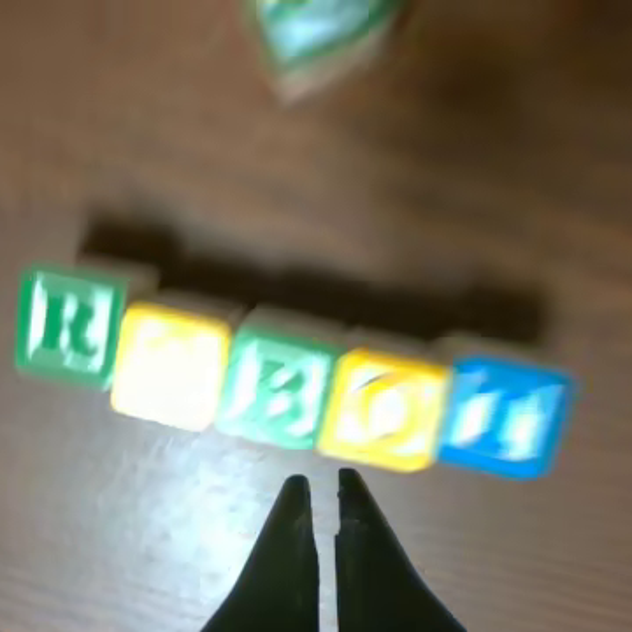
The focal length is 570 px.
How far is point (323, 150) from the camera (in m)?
0.17
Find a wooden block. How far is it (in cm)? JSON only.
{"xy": [287, 344], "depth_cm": 15.6}
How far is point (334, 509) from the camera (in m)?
0.20
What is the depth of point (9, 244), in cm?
18.8
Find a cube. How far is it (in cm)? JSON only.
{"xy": [72, 301], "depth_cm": 15.8}
